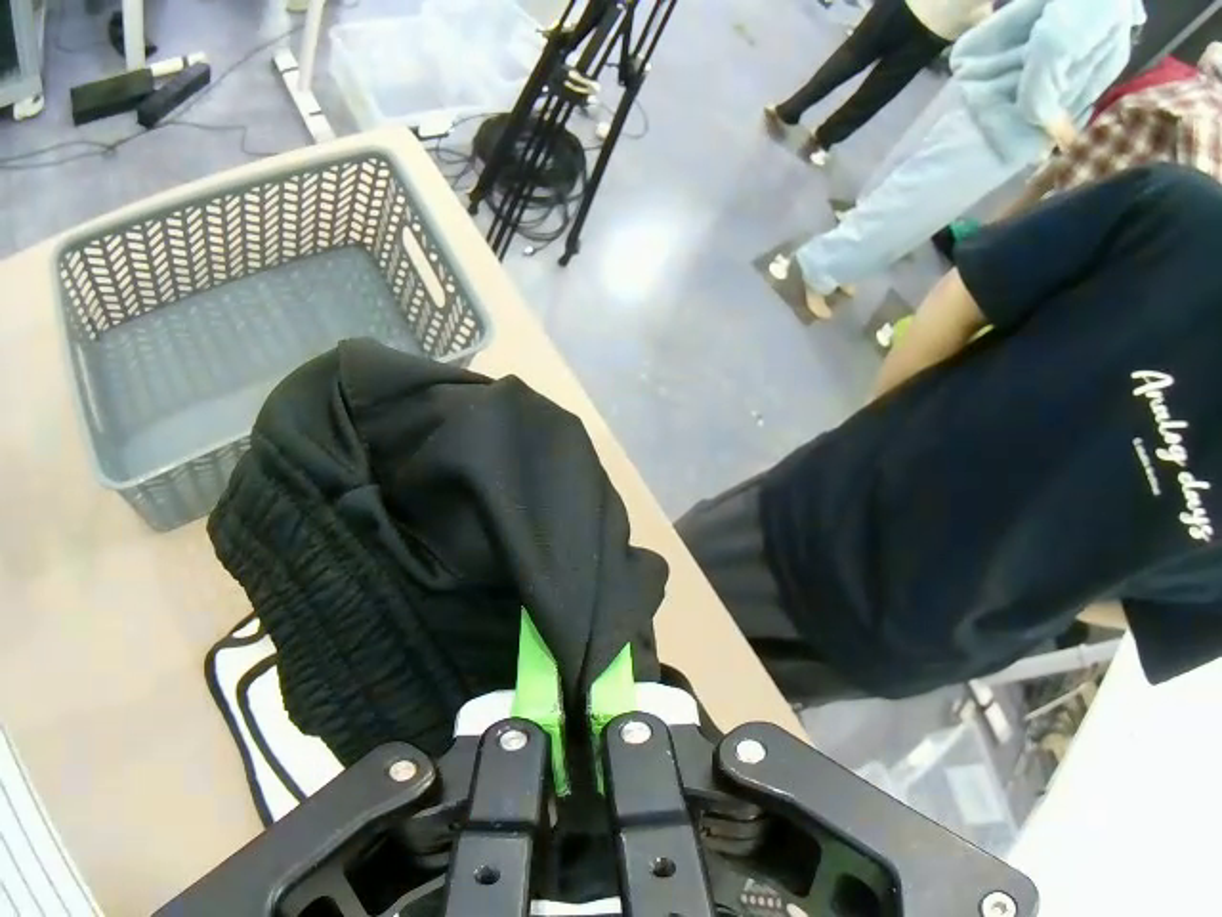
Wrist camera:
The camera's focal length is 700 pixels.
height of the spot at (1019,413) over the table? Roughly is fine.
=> 10 in
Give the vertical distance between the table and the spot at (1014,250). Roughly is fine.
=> 12 in
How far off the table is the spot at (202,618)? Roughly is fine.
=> 0 in
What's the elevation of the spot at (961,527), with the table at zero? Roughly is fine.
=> 6 in
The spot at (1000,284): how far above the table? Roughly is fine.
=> 11 in
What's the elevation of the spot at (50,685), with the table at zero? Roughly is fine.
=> 0 in
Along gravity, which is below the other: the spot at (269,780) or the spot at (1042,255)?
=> the spot at (269,780)
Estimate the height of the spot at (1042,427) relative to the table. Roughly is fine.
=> 11 in
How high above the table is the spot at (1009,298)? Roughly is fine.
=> 11 in
